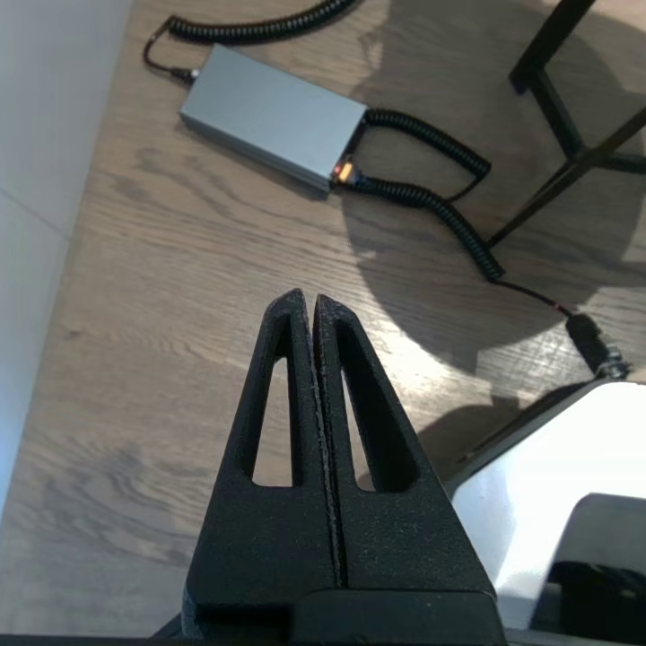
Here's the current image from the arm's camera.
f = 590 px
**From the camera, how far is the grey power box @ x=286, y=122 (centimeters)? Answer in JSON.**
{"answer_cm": 77.4}

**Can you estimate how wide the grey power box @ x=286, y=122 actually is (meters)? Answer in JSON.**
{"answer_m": 0.121}

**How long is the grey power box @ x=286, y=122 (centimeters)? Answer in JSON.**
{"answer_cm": 23.0}

